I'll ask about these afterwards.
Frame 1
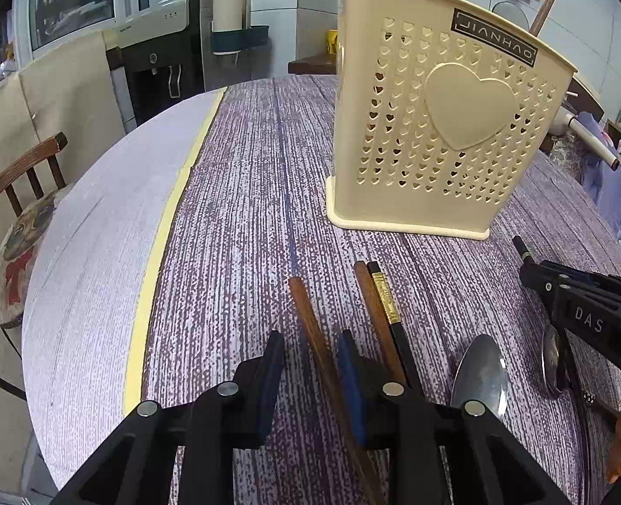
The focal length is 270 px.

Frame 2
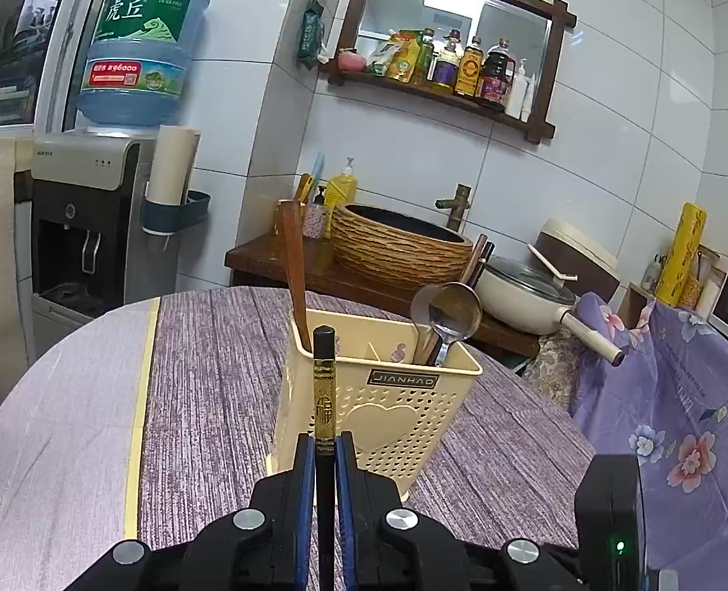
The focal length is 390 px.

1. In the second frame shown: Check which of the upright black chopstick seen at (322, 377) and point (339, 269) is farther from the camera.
point (339, 269)
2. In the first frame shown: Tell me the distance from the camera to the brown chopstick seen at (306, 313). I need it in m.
0.136
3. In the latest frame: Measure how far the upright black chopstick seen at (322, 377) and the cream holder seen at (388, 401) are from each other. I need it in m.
0.160
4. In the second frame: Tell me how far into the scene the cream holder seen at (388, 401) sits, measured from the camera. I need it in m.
0.262
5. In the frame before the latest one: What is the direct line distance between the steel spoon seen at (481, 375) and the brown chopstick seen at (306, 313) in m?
0.092
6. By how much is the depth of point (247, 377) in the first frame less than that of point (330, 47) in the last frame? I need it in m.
1.016
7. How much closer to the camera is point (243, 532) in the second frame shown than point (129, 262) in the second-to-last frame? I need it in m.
0.087
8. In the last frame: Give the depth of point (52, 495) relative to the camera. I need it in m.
0.202
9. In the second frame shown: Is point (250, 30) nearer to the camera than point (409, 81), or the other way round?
point (250, 30)
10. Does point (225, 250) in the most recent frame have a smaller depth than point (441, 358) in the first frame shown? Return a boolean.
false
